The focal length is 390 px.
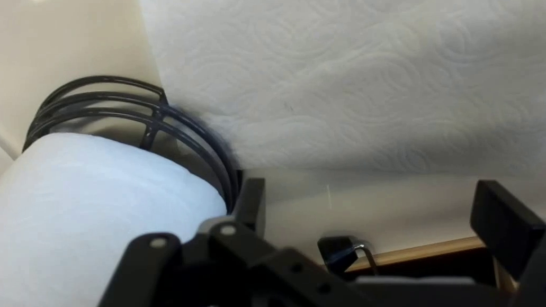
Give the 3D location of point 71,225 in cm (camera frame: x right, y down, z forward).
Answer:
(-10.0, 3.6, 20.0)

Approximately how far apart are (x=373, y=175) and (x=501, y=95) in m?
0.110

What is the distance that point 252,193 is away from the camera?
0.141m

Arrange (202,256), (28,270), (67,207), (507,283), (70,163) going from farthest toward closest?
(507,283)
(70,163)
(67,207)
(28,270)
(202,256)

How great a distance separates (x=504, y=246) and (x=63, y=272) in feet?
0.602

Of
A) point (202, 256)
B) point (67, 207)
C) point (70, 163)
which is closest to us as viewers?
point (202, 256)

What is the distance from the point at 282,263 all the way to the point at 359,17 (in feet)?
0.603

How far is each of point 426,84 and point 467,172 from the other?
9.5cm

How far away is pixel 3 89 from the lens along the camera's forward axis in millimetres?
290

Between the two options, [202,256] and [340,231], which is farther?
[340,231]

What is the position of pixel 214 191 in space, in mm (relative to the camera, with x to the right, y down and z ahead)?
(-41, 27, 276)

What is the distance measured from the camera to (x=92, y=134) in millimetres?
291

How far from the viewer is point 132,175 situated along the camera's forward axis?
0.764 feet

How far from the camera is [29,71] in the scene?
0.278 metres

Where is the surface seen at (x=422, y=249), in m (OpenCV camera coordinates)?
(0.144, 0.092, 0.365)

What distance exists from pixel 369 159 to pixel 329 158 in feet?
0.104

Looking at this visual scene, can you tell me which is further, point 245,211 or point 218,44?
point 218,44

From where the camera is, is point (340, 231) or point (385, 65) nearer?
point (385, 65)

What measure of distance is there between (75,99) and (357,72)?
0.625 ft

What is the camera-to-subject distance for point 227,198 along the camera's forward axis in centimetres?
30.3

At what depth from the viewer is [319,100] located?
0.274 m

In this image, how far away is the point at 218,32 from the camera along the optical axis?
0.804ft

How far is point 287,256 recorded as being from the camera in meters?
0.095
